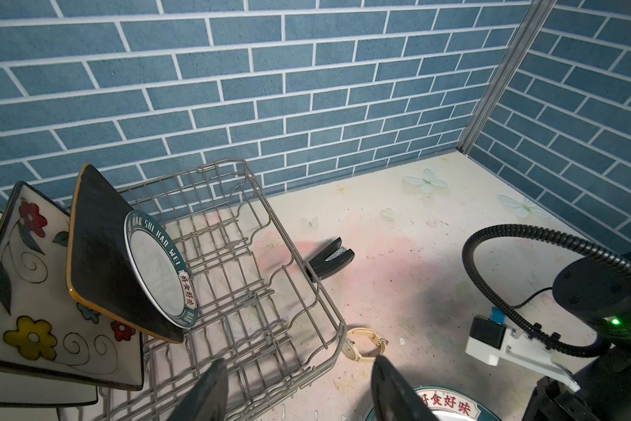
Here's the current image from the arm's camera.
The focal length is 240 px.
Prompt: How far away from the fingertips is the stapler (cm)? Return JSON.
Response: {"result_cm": 35.5}

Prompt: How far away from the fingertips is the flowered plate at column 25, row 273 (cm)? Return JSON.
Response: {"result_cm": 32.0}

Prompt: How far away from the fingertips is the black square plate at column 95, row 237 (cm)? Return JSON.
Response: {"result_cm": 30.2}

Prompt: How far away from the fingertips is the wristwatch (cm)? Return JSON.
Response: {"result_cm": 32.5}

